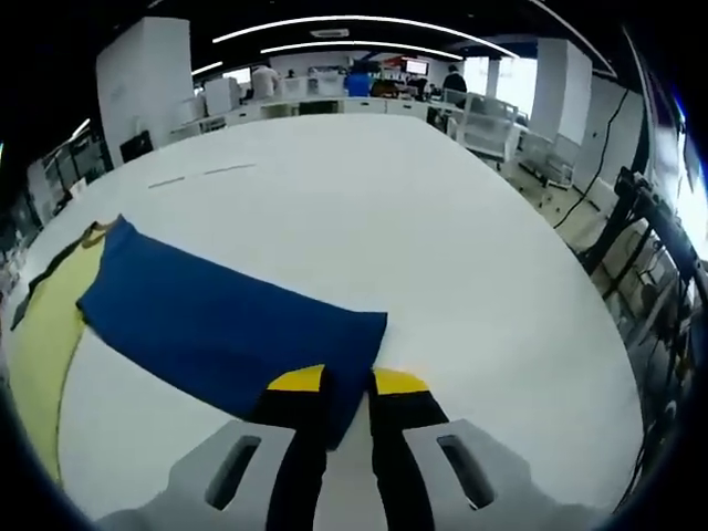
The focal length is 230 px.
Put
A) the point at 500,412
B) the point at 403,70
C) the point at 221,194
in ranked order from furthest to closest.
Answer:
the point at 403,70
the point at 221,194
the point at 500,412

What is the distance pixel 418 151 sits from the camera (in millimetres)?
405

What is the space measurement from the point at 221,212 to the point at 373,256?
18.7cm

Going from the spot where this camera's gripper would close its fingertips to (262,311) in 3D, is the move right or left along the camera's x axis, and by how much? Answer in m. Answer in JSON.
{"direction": "left", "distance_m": 0.068}

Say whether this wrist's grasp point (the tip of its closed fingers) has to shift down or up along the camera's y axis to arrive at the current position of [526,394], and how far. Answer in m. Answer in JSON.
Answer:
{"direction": "down", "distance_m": 0.023}

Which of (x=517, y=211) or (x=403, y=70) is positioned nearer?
(x=517, y=211)

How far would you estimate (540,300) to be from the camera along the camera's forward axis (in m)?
0.146

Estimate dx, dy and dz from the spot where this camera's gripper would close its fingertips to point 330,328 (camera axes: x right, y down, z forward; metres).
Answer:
(-0.023, -0.018, 0.009)

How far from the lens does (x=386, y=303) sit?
15.2 cm

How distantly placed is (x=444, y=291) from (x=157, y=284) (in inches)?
9.45

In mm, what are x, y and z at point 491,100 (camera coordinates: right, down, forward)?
(1100, -1287, 1218)

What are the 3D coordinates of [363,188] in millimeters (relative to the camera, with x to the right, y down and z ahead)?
(16, -94, 273)

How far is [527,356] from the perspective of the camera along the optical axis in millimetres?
114

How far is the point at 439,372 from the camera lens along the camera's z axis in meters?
0.116

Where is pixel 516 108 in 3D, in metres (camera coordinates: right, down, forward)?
(1.373, -1.298, 1.228)

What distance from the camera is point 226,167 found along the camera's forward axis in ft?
1.203

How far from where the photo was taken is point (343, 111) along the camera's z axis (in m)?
1.832

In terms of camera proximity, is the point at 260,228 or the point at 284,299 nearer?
the point at 284,299

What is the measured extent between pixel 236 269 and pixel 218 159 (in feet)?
1.266

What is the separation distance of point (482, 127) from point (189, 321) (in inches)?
84.03

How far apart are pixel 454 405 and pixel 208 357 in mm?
145

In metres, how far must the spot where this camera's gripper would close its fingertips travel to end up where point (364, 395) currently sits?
0.024

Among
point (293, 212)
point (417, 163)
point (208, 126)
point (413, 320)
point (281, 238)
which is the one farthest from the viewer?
point (208, 126)

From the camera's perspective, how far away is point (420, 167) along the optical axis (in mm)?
336

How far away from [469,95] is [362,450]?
6.671ft

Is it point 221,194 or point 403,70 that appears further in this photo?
point 403,70

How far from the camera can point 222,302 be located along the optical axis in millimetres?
148
